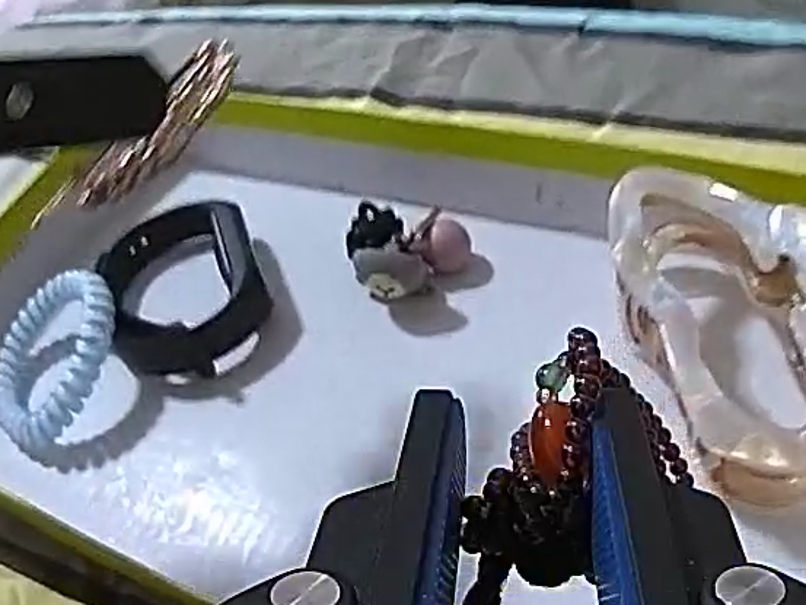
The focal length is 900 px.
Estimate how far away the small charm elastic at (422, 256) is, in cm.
26.1
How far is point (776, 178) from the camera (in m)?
0.24
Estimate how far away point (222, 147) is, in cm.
30.7
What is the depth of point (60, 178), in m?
0.28
